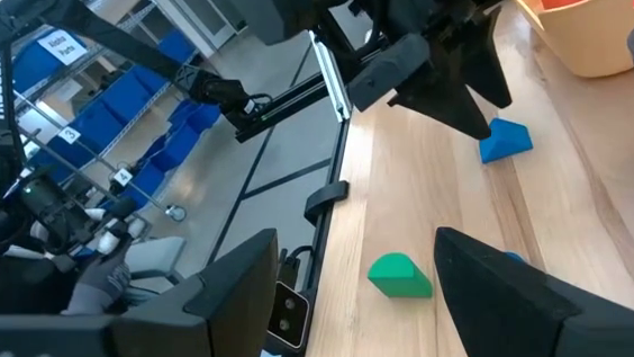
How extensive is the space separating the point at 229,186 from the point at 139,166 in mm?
714

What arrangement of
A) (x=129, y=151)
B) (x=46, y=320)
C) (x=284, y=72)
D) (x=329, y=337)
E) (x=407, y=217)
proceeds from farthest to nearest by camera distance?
(x=284, y=72)
(x=129, y=151)
(x=407, y=217)
(x=329, y=337)
(x=46, y=320)

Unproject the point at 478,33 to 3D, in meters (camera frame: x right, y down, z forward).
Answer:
(0.130, -0.116, 0.290)

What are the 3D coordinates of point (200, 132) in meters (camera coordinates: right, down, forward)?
(-1.051, -0.416, 3.299)

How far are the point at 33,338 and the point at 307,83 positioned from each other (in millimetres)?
648

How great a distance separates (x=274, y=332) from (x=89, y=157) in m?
2.764

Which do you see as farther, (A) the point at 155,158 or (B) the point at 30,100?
(A) the point at 155,158

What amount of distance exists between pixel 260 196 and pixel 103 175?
121.2 centimetres

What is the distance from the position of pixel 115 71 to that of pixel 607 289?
345.8cm

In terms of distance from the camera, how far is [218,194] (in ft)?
9.099

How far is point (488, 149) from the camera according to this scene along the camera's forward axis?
30.5 cm

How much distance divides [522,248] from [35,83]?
2935 millimetres

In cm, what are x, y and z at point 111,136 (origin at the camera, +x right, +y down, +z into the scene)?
(-147.7, -29.9, 261.9)

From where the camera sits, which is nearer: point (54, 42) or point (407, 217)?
point (407, 217)

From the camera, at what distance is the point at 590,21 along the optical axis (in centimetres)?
25.4

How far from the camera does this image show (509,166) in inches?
11.51

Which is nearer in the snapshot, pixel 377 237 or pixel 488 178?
pixel 488 178

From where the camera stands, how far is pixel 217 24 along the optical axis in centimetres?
453.9

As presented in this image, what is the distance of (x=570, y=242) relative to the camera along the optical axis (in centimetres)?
22.4

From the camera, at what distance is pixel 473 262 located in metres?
0.082

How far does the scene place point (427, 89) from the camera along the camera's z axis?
0.260m

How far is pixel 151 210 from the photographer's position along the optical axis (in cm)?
281.4

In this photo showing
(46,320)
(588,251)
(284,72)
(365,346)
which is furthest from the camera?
(284,72)
